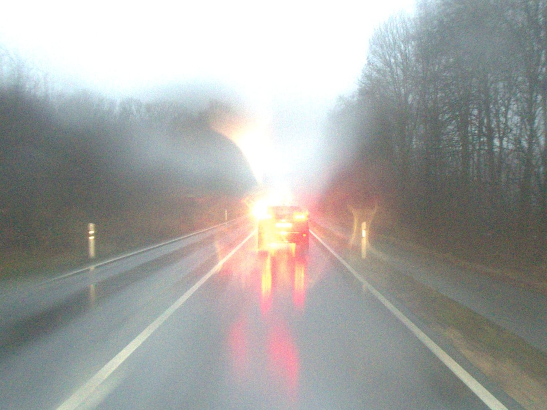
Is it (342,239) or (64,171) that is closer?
(342,239)

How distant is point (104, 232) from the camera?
21.2 meters

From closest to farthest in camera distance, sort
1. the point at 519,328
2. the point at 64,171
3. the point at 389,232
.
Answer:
1. the point at 519,328
2. the point at 389,232
3. the point at 64,171

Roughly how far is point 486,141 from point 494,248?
16.1 feet

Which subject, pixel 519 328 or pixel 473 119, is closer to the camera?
pixel 519 328

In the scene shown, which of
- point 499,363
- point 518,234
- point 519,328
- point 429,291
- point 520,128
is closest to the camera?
point 499,363

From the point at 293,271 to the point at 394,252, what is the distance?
11.7ft

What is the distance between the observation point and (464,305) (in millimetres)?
11510

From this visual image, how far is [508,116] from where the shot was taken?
3093 centimetres

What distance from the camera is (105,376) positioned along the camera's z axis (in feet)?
20.9

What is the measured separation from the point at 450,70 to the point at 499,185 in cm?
603

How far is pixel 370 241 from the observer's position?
21.0 m

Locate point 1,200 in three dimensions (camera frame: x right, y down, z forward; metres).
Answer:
(-13.32, -0.19, 34.89)

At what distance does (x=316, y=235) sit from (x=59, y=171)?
61.9 ft

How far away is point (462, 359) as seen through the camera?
6986 mm

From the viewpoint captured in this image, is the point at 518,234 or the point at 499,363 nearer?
the point at 499,363

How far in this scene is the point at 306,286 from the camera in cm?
2270

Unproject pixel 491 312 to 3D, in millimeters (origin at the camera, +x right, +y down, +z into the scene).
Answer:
(3288, 1554, 10414)

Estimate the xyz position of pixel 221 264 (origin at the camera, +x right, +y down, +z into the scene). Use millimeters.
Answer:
(-1315, 1423, 17696)

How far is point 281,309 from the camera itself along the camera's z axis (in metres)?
22.5

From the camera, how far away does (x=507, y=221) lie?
32.6 metres

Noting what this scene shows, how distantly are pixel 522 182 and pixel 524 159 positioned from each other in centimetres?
187

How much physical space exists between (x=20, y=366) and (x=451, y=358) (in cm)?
425
